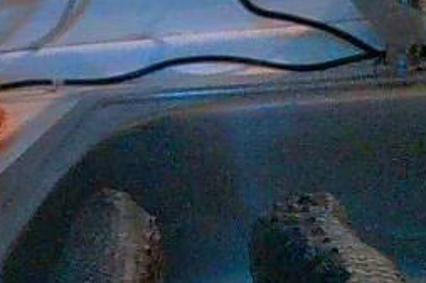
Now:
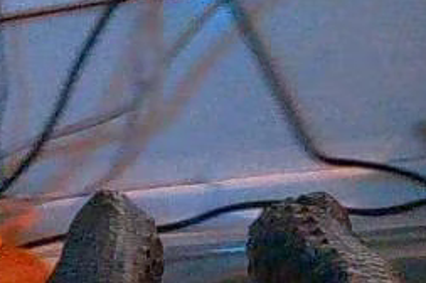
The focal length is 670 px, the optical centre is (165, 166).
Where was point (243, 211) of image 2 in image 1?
[185, 65]
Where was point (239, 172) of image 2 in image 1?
[179, 27]
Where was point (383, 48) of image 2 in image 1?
out of view
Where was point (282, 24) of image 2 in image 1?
out of view
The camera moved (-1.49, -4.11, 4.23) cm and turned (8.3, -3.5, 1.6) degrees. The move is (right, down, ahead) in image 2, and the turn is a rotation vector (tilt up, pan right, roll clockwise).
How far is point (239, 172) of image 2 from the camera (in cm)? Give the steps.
Same point in image 1: (179, 27)
Lens distortion: small
Corrected for the turn = (179, 27) rotated by (-8.3, 3.5, -1.6) degrees = (217, 125)
Disparity in y = 125 - 172 = -47 px
Pixels from centre = 125 - 166 = -41 px
Depth = (focal length * move down - pixels from centre * move ahead) / disparity = (670 * (-4.11) - (-41) * 4.23) / (-47) = (-2753.7 - (-173.43)) / (-47) = -2580.27 / (-47) = 54.9 cm
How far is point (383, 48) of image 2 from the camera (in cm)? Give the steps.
Same point in image 1: out of view, so can't triangulate
Depth: about 49.2 cm
